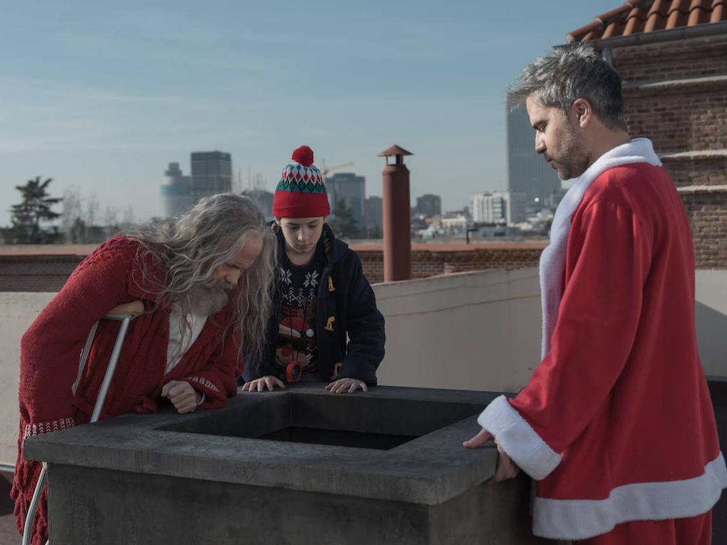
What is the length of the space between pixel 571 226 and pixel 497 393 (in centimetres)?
78

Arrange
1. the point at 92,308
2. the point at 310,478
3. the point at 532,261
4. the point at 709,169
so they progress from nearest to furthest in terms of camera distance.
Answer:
the point at 310,478
the point at 92,308
the point at 709,169
the point at 532,261

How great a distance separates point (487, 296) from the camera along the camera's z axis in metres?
8.06

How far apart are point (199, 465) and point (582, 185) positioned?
117 centimetres

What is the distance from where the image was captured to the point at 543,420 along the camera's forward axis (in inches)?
85.3

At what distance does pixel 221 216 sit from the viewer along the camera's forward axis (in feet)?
9.14

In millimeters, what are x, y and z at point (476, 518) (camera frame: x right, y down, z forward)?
(264, 576, 2159)

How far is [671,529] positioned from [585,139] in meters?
1.01

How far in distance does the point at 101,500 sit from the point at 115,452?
18 centimetres

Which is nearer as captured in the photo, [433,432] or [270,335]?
[433,432]

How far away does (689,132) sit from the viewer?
12404mm

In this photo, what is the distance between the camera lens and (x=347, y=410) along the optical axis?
3060 mm

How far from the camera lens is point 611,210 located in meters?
2.21

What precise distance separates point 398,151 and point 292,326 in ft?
27.7

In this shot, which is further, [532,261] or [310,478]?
[532,261]

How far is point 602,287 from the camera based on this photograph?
7.15ft

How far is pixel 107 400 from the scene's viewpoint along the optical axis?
276 cm

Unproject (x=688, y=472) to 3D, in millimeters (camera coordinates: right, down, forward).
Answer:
(804, 497, 2291)

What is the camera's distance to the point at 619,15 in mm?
12800

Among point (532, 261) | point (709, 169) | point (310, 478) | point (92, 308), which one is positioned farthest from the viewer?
point (532, 261)

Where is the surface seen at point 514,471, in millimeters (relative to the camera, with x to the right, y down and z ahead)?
(364, 479, 2219)

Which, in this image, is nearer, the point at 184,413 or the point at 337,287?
the point at 184,413

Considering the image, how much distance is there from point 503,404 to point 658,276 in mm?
492
